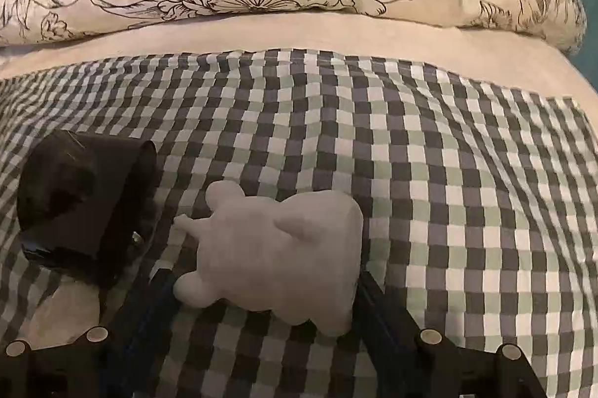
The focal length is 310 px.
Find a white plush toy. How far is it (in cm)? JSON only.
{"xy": [288, 259], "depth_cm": 9.6}
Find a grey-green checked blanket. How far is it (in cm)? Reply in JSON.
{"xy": [485, 192], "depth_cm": 12.1}
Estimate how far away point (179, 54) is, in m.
0.223
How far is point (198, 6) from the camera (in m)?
0.258
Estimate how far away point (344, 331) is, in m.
0.098
